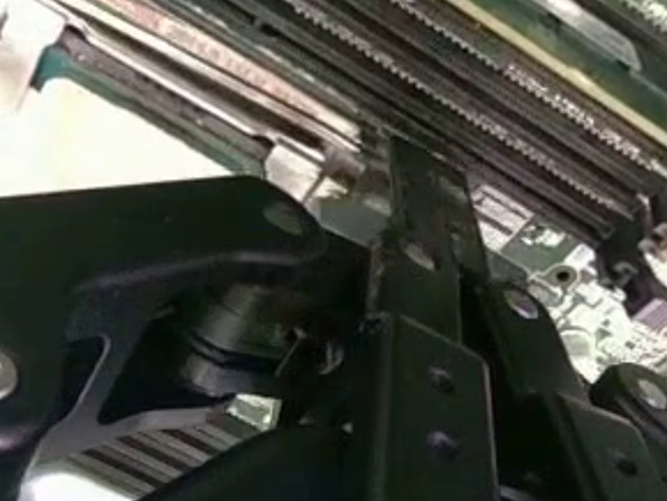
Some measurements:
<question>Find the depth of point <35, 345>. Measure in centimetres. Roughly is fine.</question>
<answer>8 centimetres</answer>
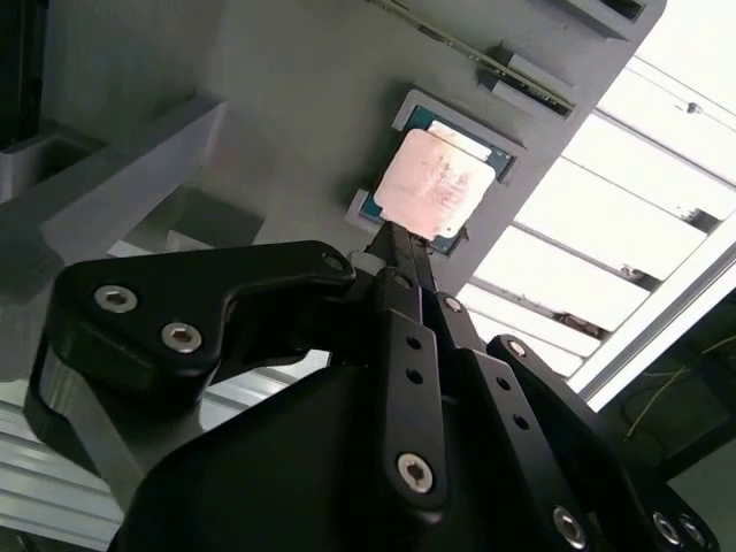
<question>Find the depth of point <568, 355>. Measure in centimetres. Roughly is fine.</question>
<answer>27 centimetres</answer>
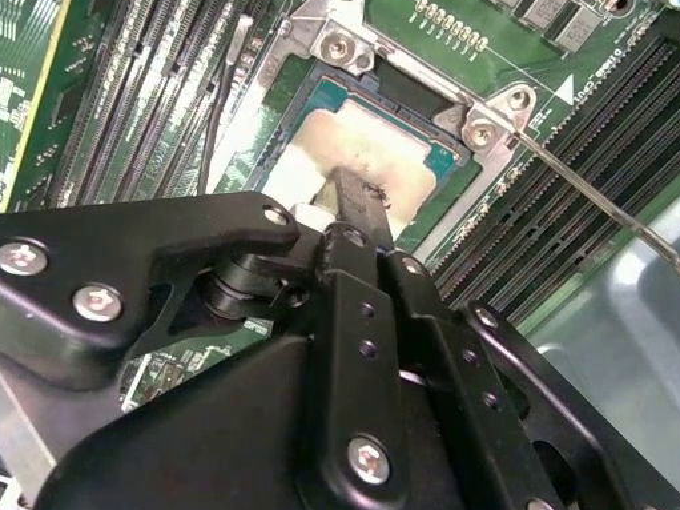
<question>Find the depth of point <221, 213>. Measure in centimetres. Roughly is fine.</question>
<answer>10 centimetres</answer>
